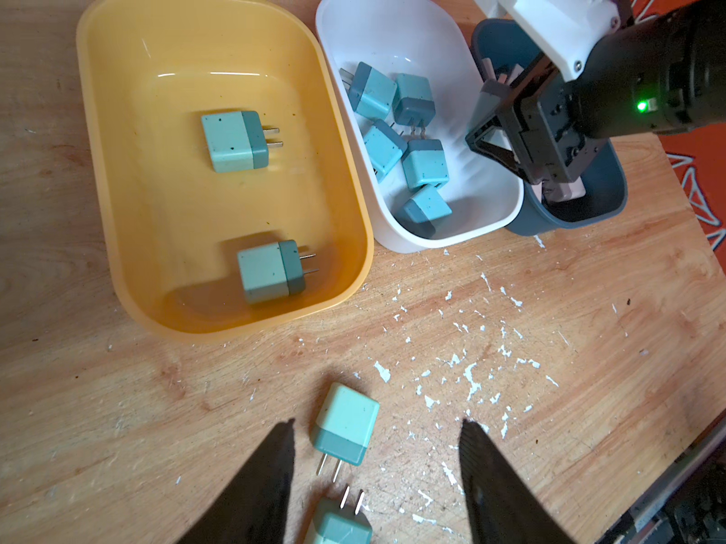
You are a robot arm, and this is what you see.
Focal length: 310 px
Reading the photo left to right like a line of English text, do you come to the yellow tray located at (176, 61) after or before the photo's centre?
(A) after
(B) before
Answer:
B
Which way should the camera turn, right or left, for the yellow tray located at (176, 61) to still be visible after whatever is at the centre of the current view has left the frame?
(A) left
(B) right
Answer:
A
